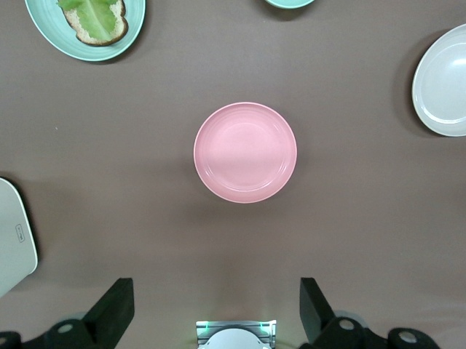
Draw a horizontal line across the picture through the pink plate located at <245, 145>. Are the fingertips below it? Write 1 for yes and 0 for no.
1
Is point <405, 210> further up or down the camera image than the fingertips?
Up
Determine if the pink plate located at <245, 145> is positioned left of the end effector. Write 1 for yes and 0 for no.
0
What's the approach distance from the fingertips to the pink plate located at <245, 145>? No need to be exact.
About 0.40 meters
